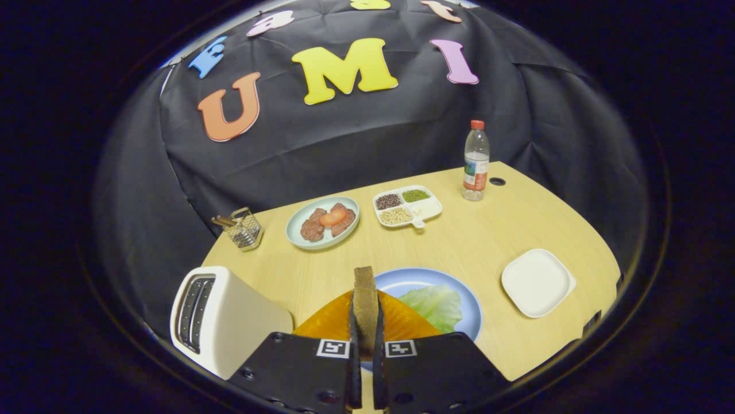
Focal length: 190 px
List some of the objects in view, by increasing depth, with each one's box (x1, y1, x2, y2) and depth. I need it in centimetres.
1. green lettuce leaf: [398, 285, 462, 334]; 21.2 cm
2. blue plate: [361, 267, 482, 371]; 28.1 cm
3. plastic bottle: [463, 120, 490, 201]; 36.2 cm
4. metal utensil holder: [226, 207, 264, 251]; 41.4 cm
5. white divided dish: [372, 185, 443, 229]; 43.8 cm
6. brown meat patty: [300, 208, 327, 242]; 44.4 cm
7. tomato slice: [319, 208, 347, 226]; 46.1 cm
8. light green plate: [286, 196, 360, 250]; 46.8 cm

